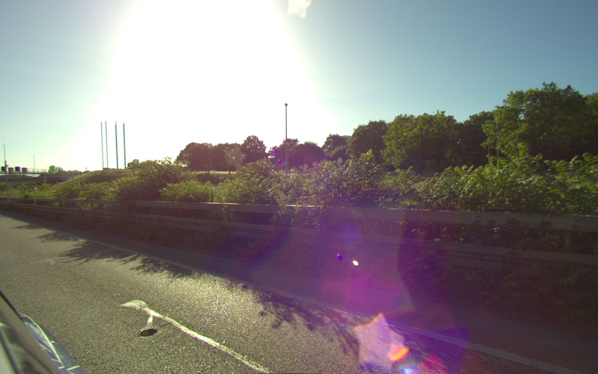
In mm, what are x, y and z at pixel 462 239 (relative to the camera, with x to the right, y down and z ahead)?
(2348, 727, 4355)

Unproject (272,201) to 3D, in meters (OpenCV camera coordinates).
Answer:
(-0.50, 0.35, 7.20)

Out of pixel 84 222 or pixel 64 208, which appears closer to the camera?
pixel 84 222

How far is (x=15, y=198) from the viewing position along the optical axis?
25921 mm

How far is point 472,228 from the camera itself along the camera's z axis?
493 cm

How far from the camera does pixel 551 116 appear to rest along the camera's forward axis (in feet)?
143

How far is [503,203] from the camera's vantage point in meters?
4.32

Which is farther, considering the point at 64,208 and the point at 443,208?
the point at 64,208

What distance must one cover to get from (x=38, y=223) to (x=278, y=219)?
1575cm

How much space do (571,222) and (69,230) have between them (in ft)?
50.1

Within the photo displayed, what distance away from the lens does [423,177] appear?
618cm

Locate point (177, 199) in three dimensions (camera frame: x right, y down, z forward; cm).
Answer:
(-355, 41, 946)

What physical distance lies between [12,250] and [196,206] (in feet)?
16.2

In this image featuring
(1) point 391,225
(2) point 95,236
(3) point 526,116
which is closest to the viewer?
(1) point 391,225

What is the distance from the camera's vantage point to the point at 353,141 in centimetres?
7734

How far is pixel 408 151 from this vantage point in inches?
2031

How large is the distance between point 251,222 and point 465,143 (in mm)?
83973

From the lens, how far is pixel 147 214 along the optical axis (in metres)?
10.6

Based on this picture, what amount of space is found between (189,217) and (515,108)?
2205 inches

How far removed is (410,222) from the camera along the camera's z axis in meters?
5.33

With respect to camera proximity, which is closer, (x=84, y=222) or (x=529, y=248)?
(x=529, y=248)

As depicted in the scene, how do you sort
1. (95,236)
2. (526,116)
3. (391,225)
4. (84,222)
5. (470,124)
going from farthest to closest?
(470,124)
(526,116)
(84,222)
(95,236)
(391,225)

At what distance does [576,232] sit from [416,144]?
161ft
